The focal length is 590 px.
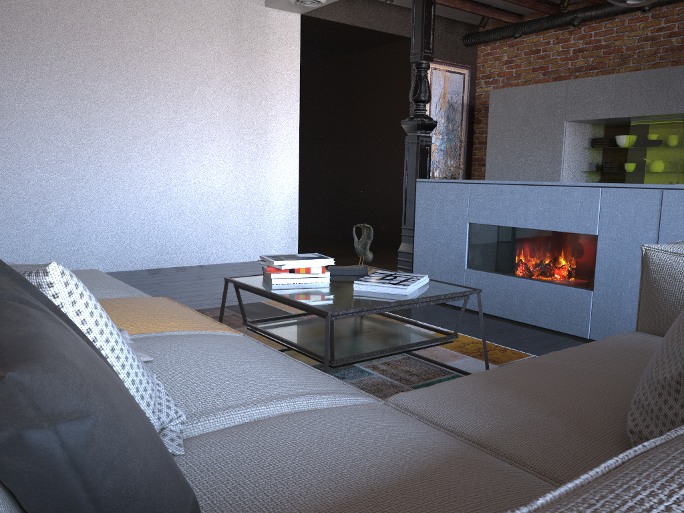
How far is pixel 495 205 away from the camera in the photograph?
142 inches

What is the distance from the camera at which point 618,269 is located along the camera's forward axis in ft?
9.87

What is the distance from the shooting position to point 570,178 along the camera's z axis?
588 cm

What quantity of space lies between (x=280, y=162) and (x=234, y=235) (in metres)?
0.87

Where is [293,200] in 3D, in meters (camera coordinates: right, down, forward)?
(-0.49, -0.61, 6.04)

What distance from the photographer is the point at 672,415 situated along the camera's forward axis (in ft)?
2.96

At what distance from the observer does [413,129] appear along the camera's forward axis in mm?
4361

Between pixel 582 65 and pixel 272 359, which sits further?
pixel 582 65

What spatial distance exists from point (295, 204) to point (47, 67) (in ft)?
8.25

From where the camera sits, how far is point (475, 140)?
7.50m

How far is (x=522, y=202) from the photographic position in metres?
3.44

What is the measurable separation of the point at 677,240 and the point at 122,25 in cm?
435

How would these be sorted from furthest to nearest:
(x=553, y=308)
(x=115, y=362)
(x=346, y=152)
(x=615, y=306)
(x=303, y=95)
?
(x=303, y=95) → (x=346, y=152) → (x=553, y=308) → (x=615, y=306) → (x=115, y=362)

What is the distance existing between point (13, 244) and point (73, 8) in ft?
6.22

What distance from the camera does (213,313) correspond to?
358 centimetres

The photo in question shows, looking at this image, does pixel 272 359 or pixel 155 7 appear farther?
pixel 155 7

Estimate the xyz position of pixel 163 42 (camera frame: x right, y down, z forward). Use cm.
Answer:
(-152, -186, 506)

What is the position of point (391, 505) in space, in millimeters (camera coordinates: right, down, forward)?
(66, 324, 781)

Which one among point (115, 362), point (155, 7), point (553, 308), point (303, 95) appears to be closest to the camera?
point (115, 362)

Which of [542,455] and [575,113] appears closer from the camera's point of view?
[542,455]

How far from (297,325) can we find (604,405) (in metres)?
1.57

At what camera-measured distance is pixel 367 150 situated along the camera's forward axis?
749 centimetres

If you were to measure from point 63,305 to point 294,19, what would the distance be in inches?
219
